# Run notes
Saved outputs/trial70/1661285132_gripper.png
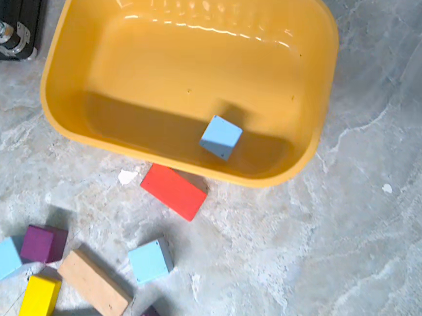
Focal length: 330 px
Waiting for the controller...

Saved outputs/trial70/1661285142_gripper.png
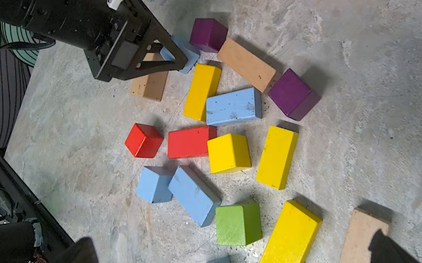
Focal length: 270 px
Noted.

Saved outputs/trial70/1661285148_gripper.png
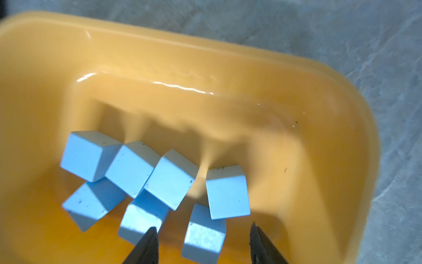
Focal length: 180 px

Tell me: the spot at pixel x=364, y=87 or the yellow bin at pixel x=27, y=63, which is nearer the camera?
the yellow bin at pixel x=27, y=63
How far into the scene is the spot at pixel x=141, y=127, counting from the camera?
approximately 6 inches
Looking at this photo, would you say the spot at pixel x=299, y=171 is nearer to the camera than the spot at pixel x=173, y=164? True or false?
false
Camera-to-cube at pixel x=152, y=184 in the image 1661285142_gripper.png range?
approximately 12 inches
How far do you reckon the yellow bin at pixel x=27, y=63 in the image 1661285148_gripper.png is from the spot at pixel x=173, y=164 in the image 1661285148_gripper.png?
approximately 5 inches
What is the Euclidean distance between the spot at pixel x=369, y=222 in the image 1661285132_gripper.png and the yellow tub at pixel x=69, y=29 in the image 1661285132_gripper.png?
approximately 13 inches
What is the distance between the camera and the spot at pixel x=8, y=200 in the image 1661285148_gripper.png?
approximately 5 inches
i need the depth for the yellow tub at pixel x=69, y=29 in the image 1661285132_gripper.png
approximately 12 inches
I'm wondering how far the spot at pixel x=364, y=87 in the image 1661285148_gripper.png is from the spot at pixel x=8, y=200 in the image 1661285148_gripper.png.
approximately 12 inches
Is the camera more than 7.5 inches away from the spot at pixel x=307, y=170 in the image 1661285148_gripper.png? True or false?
false
